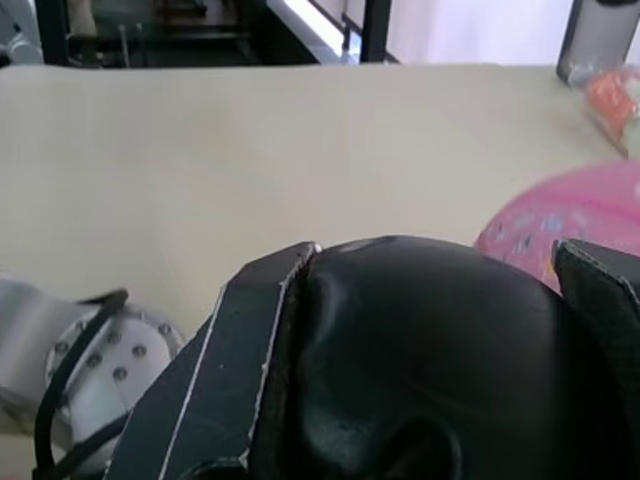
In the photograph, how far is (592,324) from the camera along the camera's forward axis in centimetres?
7.7

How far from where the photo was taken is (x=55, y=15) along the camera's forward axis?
1348 millimetres

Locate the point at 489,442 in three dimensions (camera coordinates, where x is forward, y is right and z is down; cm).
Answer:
(6.1, 1.6, 1.9)

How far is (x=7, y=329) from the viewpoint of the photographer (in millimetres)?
275

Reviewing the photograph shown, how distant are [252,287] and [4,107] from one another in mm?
661

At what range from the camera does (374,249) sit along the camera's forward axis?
81mm

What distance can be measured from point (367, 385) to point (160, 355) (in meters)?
0.22

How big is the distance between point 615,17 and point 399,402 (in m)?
0.80

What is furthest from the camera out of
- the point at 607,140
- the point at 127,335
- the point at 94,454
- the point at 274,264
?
the point at 607,140

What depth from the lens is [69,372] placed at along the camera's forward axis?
260 mm

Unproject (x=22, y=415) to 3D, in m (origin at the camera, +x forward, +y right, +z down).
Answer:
(0.270, -0.118, 0.070)

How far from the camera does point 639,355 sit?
6.6cm

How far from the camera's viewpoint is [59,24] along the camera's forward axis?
1.36 m

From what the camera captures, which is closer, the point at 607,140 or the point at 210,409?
the point at 210,409

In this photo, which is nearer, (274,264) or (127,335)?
(274,264)

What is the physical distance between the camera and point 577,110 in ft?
2.42

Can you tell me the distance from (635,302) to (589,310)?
1.0cm

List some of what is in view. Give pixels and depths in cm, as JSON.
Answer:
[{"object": "black T-handle", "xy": [442, 394], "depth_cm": 6.4}]
